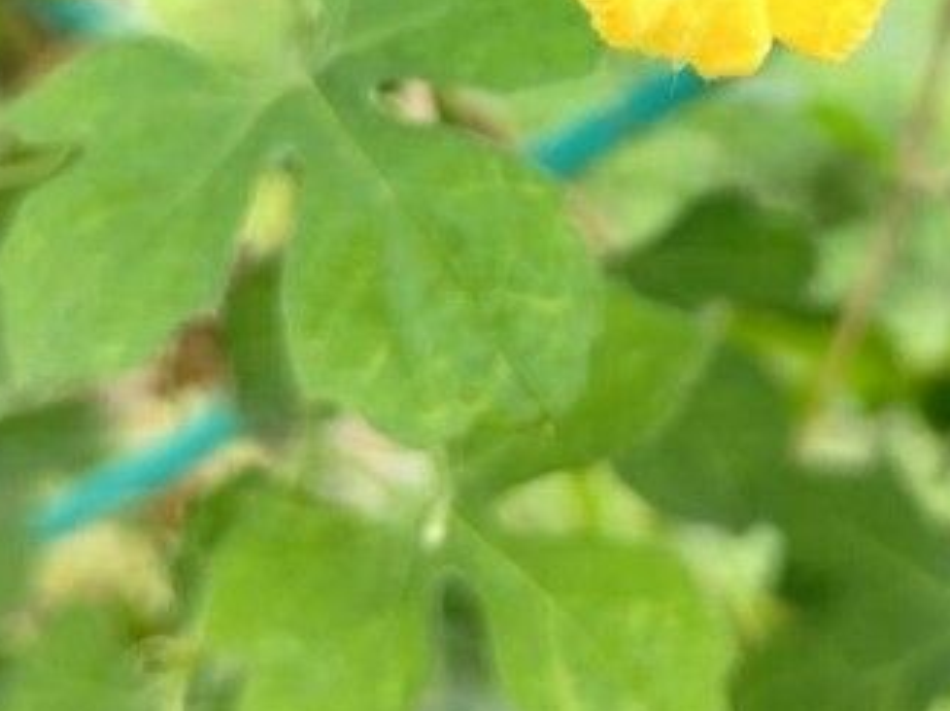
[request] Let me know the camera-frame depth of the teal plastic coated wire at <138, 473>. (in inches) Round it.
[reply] around 21 in
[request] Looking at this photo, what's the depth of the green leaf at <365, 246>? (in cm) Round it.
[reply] around 36 cm
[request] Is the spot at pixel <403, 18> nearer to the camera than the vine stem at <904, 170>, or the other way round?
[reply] the spot at pixel <403, 18>
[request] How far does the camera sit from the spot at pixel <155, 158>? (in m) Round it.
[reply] around 0.37 m
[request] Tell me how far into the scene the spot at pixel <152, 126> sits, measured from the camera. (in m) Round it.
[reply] around 0.37 m
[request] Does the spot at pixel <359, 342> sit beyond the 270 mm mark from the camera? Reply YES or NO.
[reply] YES
